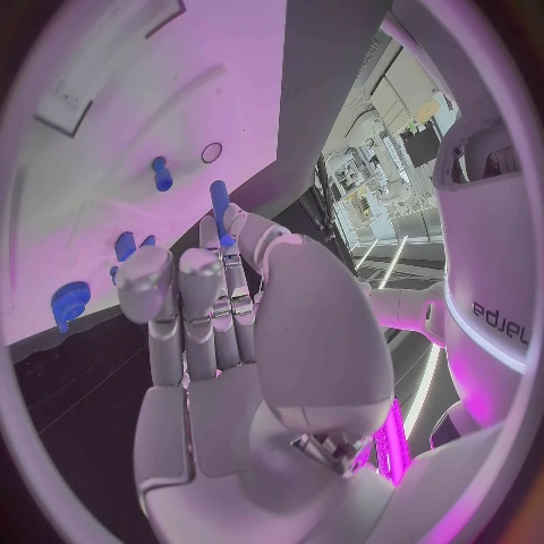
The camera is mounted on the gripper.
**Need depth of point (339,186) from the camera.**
About 260.3 cm.

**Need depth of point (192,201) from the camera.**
About 17.5 cm.

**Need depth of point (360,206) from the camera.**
About 277.1 cm.

